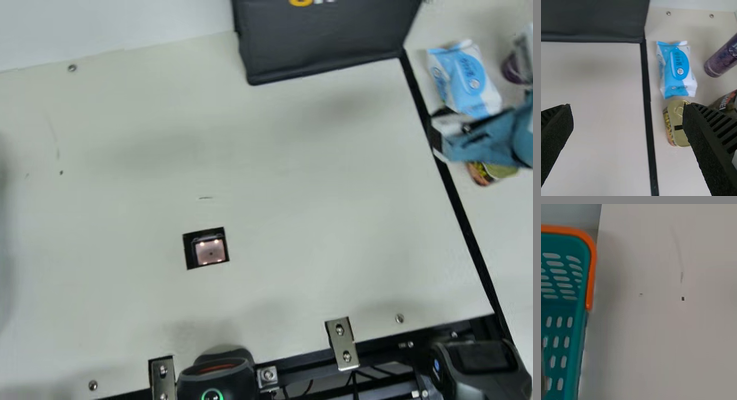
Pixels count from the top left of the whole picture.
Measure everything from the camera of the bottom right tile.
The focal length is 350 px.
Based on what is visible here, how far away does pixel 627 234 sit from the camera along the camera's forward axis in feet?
1.773

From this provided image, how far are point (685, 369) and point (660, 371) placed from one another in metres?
0.032

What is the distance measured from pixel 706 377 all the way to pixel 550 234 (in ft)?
0.924

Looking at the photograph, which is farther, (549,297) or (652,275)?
(549,297)

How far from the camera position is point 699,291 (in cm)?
49.0

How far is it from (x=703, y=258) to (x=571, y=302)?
0.824 feet

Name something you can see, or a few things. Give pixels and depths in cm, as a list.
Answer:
- basket (591, 268): 44.5 cm

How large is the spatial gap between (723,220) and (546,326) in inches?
13.78

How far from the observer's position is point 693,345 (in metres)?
0.454

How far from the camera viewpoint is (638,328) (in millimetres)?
470

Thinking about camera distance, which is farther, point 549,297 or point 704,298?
point 549,297

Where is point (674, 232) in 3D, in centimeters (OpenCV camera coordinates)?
(5.6, -10.7, 53.9)

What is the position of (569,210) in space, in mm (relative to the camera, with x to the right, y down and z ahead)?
(-124, -167, 671)

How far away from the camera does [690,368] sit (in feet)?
1.445

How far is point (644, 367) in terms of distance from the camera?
1.464 ft

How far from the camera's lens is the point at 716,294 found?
0.486 m

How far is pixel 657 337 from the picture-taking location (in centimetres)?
46.3

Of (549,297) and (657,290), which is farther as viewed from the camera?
(549,297)
